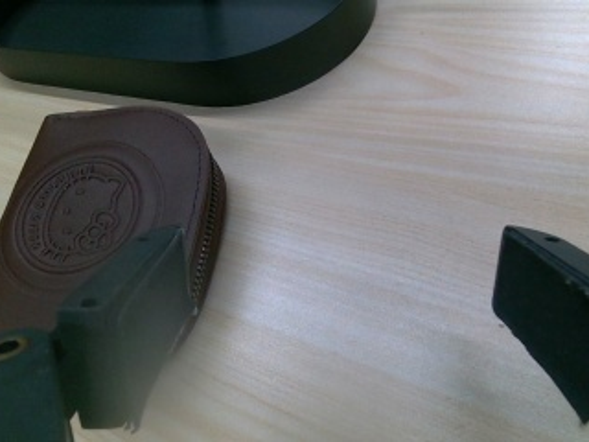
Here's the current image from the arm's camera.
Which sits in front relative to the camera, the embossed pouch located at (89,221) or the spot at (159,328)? the spot at (159,328)
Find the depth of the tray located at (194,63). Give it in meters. about 0.191 meters
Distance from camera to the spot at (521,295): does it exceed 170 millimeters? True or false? false
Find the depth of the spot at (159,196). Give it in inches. about 5.9 inches
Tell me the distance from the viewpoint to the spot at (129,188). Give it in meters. about 0.153 meters
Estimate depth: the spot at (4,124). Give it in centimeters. about 25.1 centimeters
